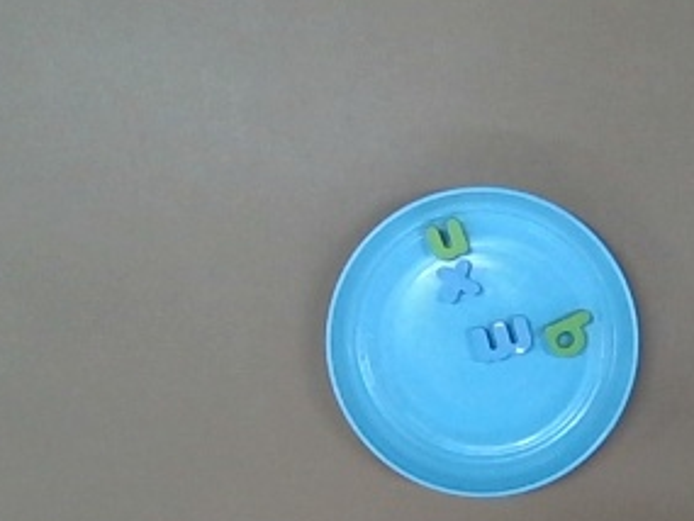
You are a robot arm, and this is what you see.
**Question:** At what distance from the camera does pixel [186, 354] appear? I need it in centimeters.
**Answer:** I'd say 65.7 centimeters.

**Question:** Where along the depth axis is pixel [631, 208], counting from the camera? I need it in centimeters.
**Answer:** The depth is 60.1 centimeters.

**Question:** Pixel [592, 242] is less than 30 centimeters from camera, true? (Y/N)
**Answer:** N

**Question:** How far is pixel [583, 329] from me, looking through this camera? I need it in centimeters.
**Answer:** It's 59.7 centimeters away.

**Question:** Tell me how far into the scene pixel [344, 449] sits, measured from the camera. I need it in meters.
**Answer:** Maybe 0.640 meters.

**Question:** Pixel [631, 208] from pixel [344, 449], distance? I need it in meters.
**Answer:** 0.250 meters or so.

